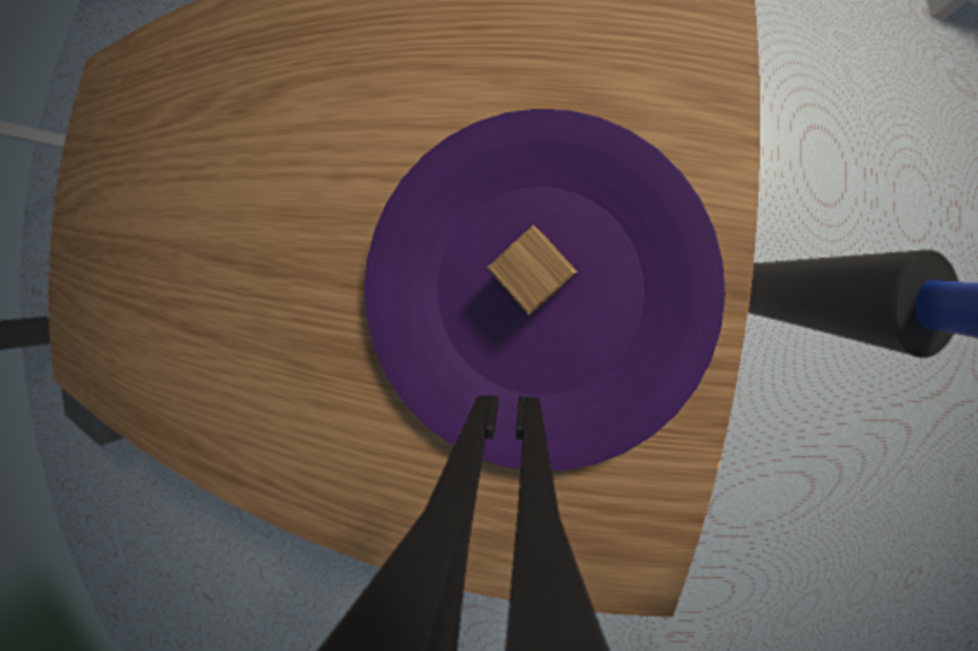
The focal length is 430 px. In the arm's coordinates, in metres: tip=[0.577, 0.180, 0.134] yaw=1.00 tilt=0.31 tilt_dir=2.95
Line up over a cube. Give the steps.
Cube: pixel (533, 270)
Going straight down, the gripper lands at: (558, 330)
Offset right in the image ≈ -0.013 m
Offset up in the image ≈ 0.042 m
Image right, in the arm's axes = (cos(yaw), sin(yaw)) = (cos(1.00), sin(1.00)) = (0.540, 0.841)
Image up, in the arm's axes = (-sin(yaw), cos(yaw)) = (-0.841, 0.540)
Move = offset right * image right + offset up * image up = -0.013 * (0.540, 0.841) + 0.042 * (-0.841, 0.540) = (-0.042, 0.012) m
Goal = tip + move = (0.577, 0.180) + (-0.042, 0.012) = (0.535, 0.192) m
Distance to move = sqrt((-0.042)^2 + 0.012^2) = 0.044 m
Lined up already (within 0.02 m)? 0.044 >= 0.02, so no
